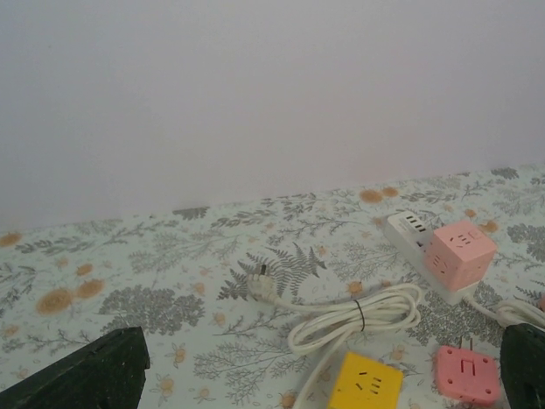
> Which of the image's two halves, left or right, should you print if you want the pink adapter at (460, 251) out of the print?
Left
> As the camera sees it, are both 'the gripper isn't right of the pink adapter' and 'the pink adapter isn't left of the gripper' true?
Yes
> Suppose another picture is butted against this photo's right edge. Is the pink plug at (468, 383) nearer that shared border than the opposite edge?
Yes
